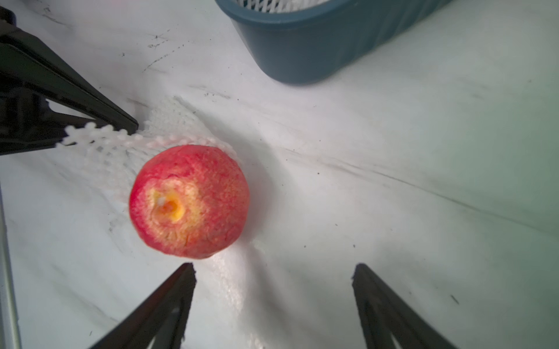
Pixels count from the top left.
* **the spot at pixel <471, 164> depth from viewpoint (inches):** 5
* **estimated depth of the spot at pixel <132, 109> (inches):** 7
* **spatial distance the spot at pixel <368, 66> to the spot at pixel <471, 164> (inches):** 4
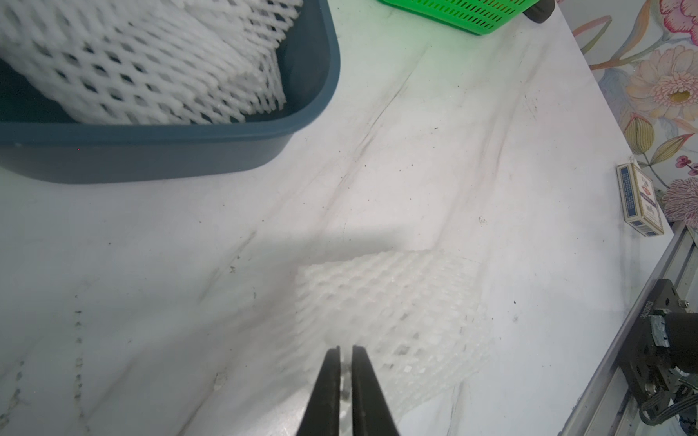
* **the spot at pixel <174, 299> depth from viewpoint (inches):** 5
* **estimated depth of the spot at pixel <566, 256> (inches):** 11
* **spatial distance the spot at pixel <255, 161> to the spot at pixel <256, 208> (inches):** 1
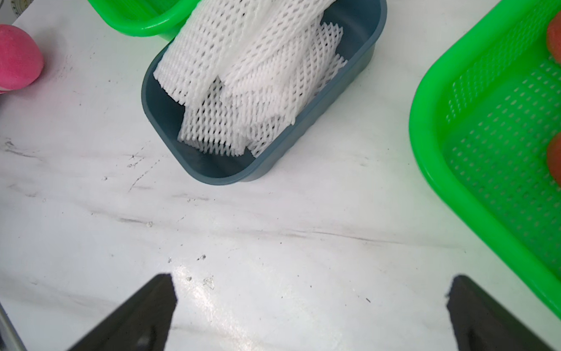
* **the spot at pixel <346, 165> depth from viewpoint (inches):** 11
* **estimated depth of the spot at pixel <352, 292> (inches):** 11
* **spatial distance the spot at pixel <248, 254> to the spot at pixel <439, 306> (inches):** 7
